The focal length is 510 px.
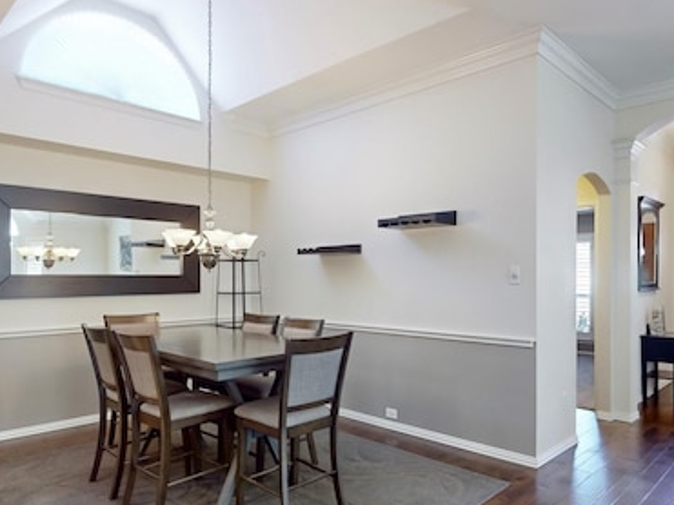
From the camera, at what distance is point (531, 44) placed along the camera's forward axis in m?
3.52

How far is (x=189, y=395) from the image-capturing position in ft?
10.7

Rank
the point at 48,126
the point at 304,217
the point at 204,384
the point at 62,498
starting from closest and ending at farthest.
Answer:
1. the point at 62,498
2. the point at 204,384
3. the point at 48,126
4. the point at 304,217

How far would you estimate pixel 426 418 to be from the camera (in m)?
4.06

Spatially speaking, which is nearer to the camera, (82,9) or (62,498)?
(62,498)

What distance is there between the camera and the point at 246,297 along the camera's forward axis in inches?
236

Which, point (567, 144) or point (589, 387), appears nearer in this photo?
point (567, 144)

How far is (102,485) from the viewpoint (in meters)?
3.32

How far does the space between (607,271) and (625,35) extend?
2.12 metres

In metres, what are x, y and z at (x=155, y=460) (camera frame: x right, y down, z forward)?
(-1.26, 1.47, 3.64)

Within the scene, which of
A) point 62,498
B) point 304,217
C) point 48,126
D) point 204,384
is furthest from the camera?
point 304,217

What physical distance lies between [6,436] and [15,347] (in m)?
0.72

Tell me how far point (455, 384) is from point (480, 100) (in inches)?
87.1

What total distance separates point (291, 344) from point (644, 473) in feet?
8.53

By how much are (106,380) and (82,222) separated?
79.8 inches

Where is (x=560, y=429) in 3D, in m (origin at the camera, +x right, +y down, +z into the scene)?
(1.73, 1.36, 3.66)

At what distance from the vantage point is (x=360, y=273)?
188 inches

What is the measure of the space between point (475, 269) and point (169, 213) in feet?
10.7

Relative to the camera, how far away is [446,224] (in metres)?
3.91

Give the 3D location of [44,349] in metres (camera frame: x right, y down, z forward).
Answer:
(-2.51, 0.86, 4.66)

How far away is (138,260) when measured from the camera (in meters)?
5.27

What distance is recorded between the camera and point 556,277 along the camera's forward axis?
373 cm

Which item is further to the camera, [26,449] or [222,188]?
[222,188]
